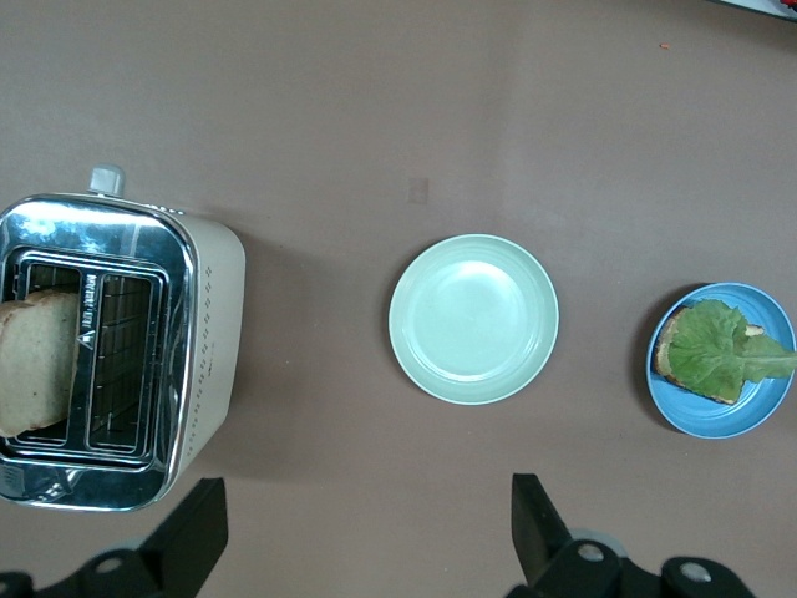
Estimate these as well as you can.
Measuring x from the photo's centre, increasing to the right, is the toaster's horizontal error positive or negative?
Negative.

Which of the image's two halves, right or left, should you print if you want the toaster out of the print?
Right.

